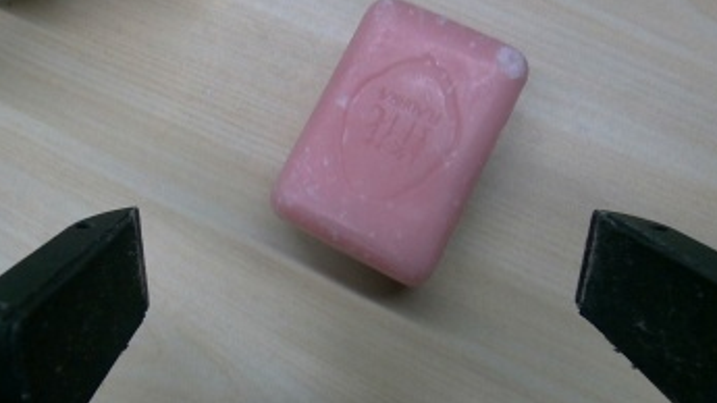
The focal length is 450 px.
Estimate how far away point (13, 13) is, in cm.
18.2
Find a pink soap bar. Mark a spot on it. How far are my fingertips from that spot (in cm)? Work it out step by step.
Where the fingertips would meet: at (357, 221), depth: about 11.2 cm
Pink soap bar: at (397, 138), depth: about 12.7 cm
Ahead = object depth - fingertip depth = 12.7 - 11.2 = 1.5 cm
Right of the fingertips: about 1.3 cm
Down from the fingertips: about -2.2 cm
Straight-line distance = sqrt(ahead^2 + right^2 + down^2) = sqrt(1.5^2 + 1.3^2 + (-2.2)^2) = 3.0 cm
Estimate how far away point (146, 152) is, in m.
0.167
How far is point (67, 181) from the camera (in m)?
0.169
